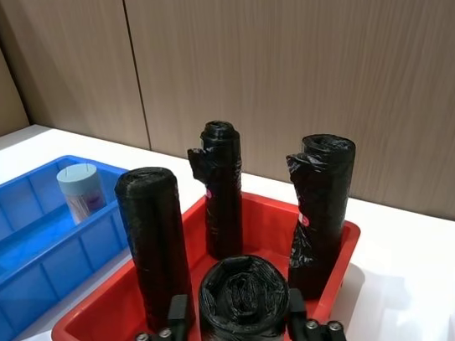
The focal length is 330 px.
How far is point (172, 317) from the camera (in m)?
0.15
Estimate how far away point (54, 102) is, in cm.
74.9
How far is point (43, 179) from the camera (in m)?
0.47
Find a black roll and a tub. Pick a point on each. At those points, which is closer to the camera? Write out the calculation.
Black roll: pixel (244, 311), depth ~ 14.3 cm
Tub: pixel (79, 191), depth ~ 41.1 cm
Comparison: 14.3 < 41.1
Answer: black roll
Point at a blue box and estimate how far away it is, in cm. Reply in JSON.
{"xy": [13, 250], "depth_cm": 42.1}
